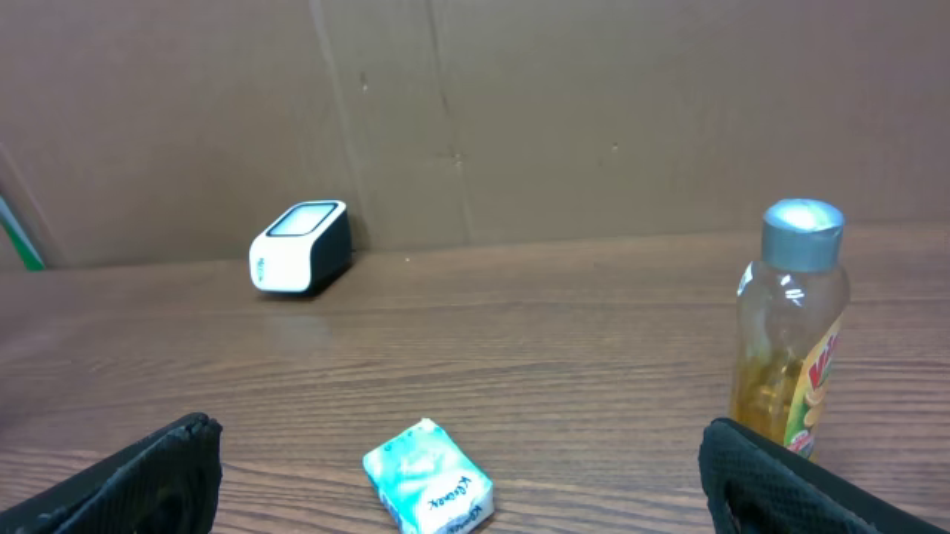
Q: Please estimate how far the crinkled teal foil packet seen at 434,487 lies ahead of the gripper tips along its pointing axis.
Options: 19.0 in | 9.7 in | 2.5 in | 4.9 in
A: 4.9 in
Q: how much sideways and how much vertical for the gripper to target the crinkled teal foil packet seen at 434,487
Options: left: 0.8 in, up: 6.2 in | left: 0.8 in, down: 6.2 in | right: 0.8 in, up: 6.2 in | right: 0.8 in, down: 6.2 in
A: left: 0.8 in, down: 6.2 in
